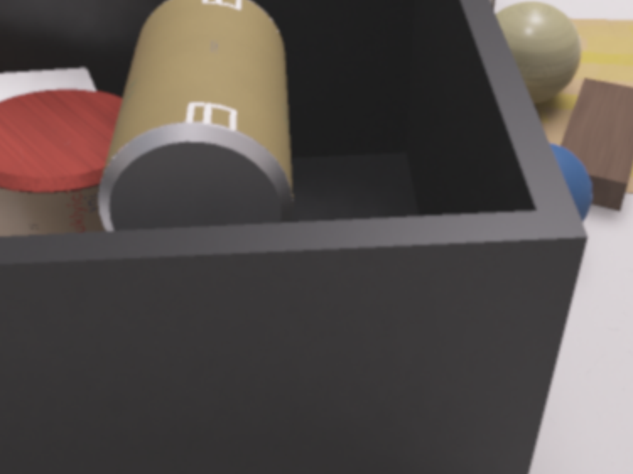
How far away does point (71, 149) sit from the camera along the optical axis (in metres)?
0.355

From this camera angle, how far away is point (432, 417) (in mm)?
304

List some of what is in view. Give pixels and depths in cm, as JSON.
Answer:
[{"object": "block", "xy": [606, 137], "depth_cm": 51.9}, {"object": "ball", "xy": [542, 46], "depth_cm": 53.2}, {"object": "can", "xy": [36, 162], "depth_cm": 34.4}]

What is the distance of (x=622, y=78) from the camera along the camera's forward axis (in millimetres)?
600

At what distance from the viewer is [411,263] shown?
9.89 inches

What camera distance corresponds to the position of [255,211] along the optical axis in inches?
11.54

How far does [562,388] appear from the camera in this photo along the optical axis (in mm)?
418

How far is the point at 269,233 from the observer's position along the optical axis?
25.0 centimetres

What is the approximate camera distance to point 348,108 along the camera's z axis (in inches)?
20.30
